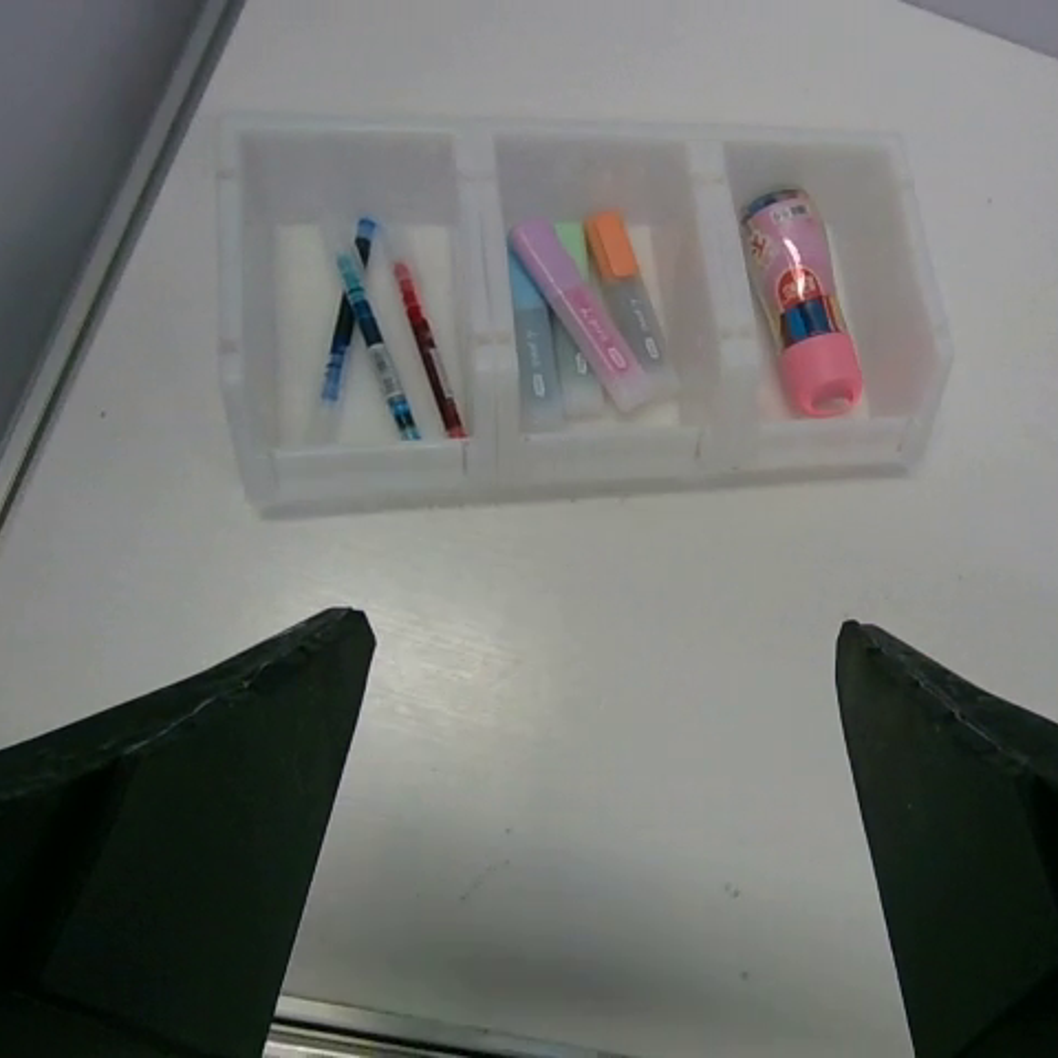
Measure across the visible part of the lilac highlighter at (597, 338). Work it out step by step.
Actual size ≈ 11.7 cm
Edges: (524, 223), (640, 405)
Size in pixels = √((640 − 524)² + (405 − 223)²) = 216 px
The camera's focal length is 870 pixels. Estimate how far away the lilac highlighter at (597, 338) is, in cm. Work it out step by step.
Distance = focal length × actual size ÷ size in pixels = 870 × 11.7 ÷ 216 = 47.1 cm
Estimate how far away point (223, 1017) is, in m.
0.100
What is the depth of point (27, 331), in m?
0.452
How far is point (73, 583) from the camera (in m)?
0.413
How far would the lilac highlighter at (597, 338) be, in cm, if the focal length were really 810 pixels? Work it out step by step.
Distance = focal length × actual size ÷ size in pixels = 810 × 11.7 ÷ 216 = 43.9 cm
